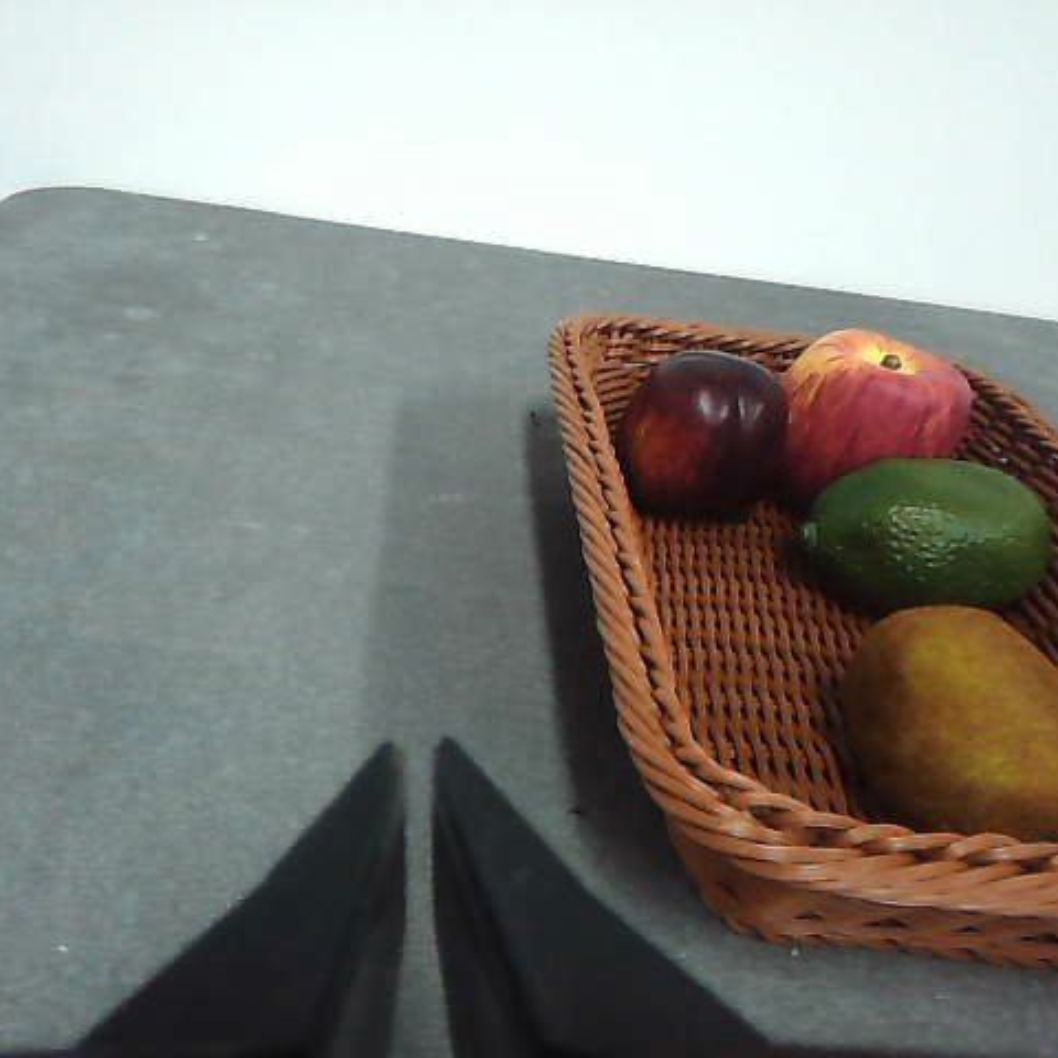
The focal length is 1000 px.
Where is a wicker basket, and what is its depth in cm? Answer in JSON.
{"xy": [728, 644], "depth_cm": 33.3}
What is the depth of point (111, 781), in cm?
26.4
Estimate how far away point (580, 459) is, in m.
0.327
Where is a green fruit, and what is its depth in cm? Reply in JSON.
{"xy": [904, 530], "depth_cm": 33.3}
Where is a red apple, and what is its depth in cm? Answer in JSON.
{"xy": [871, 395], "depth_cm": 37.1}
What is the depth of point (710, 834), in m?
0.203
